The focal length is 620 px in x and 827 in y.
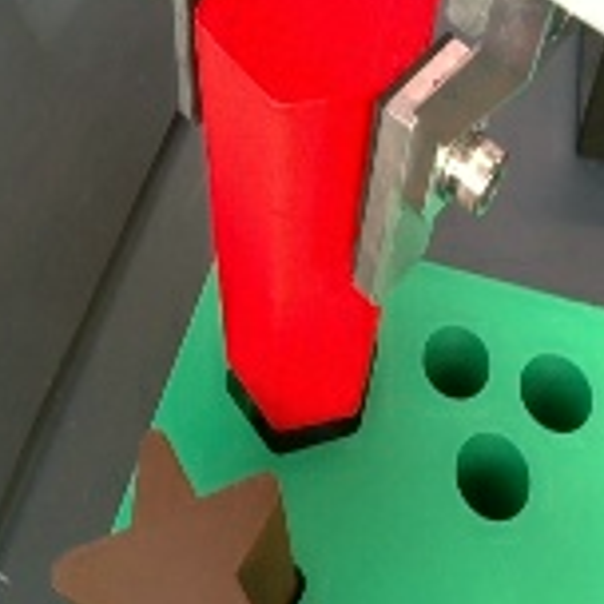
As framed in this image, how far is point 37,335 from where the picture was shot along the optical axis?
270 millimetres

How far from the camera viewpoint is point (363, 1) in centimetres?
12.7

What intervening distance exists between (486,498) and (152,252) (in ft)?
0.585

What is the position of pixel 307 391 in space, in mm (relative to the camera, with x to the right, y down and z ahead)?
(1, 19, 178)

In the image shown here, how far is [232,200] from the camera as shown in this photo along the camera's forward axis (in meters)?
0.144

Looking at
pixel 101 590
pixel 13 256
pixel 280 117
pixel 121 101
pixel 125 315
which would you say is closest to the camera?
pixel 280 117

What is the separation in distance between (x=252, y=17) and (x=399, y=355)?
0.381 feet

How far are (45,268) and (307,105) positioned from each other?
0.202m

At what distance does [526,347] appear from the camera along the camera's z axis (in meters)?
0.215

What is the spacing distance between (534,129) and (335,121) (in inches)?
9.63

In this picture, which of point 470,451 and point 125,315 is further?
point 125,315

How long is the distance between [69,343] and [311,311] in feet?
0.552

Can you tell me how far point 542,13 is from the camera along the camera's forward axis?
9.9 centimetres

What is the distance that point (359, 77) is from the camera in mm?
117

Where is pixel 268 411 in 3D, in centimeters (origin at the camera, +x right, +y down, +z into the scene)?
(-1.0, 2.4, 18.4)

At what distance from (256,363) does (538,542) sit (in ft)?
0.299

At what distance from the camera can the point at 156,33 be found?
34.3cm

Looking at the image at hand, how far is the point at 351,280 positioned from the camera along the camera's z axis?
0.150 m

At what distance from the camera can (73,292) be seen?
28.5cm

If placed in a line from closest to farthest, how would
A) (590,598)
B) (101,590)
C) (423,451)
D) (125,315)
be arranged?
(101,590) < (590,598) < (423,451) < (125,315)

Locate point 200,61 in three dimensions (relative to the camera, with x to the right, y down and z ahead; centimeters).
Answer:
(-2.2, -3.8, 13.0)

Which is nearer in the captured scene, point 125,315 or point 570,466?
point 570,466

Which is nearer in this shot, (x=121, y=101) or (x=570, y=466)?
(x=570, y=466)
